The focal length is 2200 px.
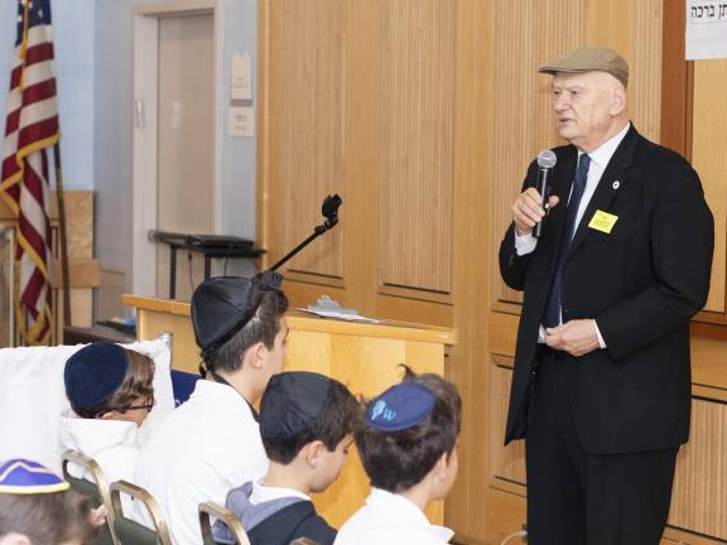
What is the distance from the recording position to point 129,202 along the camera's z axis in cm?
1339

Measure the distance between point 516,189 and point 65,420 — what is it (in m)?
3.22

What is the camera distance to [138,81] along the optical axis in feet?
43.0

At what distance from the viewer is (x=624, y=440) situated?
5763 millimetres

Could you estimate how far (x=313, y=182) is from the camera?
10173 mm

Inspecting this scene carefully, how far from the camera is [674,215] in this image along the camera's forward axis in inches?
224

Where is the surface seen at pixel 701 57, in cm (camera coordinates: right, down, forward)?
(103, -66, 675)

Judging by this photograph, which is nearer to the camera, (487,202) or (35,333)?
(487,202)

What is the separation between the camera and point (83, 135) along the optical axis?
14336 mm

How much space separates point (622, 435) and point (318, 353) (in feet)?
2.96

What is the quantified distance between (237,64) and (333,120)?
1.31m

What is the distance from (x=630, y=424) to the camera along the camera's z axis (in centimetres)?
577

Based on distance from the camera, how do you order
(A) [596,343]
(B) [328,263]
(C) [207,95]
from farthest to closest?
1. (C) [207,95]
2. (B) [328,263]
3. (A) [596,343]

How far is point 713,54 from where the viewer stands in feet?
21.9

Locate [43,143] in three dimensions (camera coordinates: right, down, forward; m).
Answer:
(-1.95, -0.79, 13.45)

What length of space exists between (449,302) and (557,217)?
8.77 feet

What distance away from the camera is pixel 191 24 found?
12467mm

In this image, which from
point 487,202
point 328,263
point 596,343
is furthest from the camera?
point 328,263

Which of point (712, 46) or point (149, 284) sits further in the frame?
point (149, 284)

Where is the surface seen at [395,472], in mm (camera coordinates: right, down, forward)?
(54, 334, 3680)

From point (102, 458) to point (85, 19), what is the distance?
372 inches

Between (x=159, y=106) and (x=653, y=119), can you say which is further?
(x=159, y=106)

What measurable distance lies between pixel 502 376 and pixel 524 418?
2.20m
